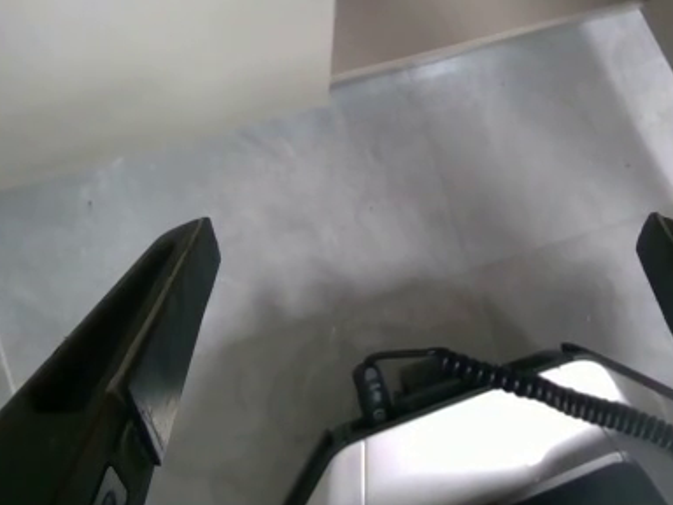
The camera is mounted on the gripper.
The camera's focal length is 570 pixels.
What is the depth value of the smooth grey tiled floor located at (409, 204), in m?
0.697
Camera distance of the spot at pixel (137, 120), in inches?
19.3
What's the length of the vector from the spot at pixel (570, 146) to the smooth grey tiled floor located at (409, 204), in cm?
22.5
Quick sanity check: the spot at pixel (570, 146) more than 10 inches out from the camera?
yes
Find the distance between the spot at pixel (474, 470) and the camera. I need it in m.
0.465
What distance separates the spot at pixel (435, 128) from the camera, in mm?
702
